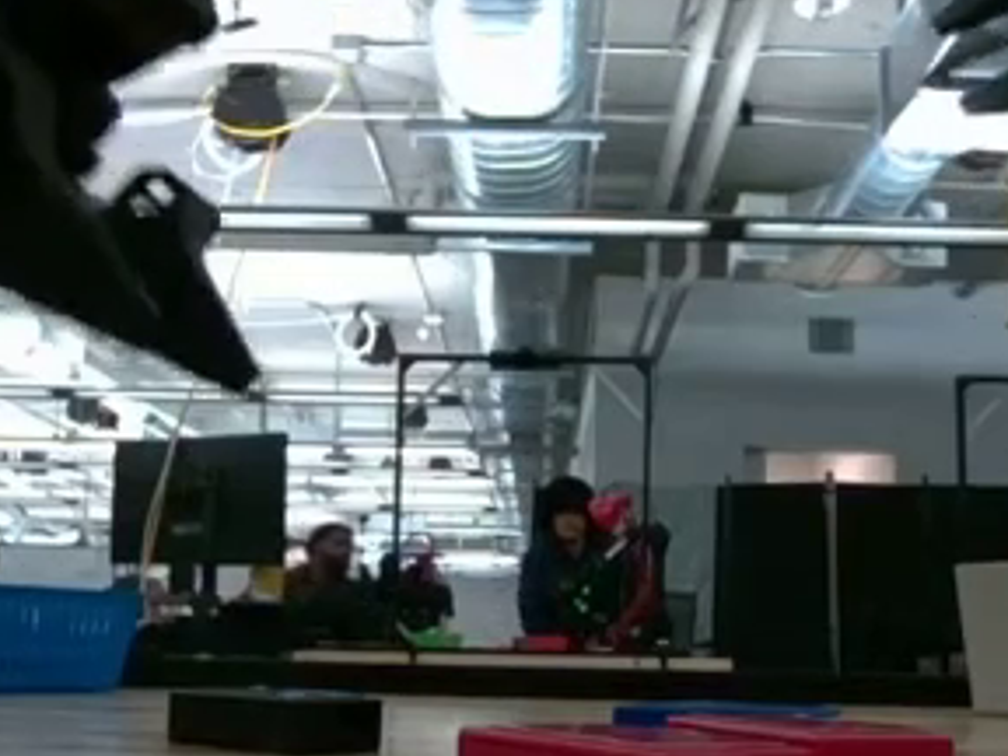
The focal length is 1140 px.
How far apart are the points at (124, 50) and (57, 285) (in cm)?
10.7
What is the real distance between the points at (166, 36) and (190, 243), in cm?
6.3
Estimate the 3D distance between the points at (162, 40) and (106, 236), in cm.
10.1
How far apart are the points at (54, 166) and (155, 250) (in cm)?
8.2
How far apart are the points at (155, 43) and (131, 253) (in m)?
0.066
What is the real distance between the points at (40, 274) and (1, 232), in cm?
1.4
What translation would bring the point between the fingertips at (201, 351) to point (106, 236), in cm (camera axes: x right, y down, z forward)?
-1.5, -2.5, -3.4
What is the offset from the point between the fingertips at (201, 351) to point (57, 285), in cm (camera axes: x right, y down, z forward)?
-2.6, -1.2, -3.6
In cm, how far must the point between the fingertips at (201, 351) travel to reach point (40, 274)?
5.0
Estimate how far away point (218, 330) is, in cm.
36.2
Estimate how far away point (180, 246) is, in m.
0.371
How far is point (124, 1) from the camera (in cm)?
33.5
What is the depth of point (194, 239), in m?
0.381
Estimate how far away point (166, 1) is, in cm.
34.3
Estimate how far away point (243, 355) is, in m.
0.359
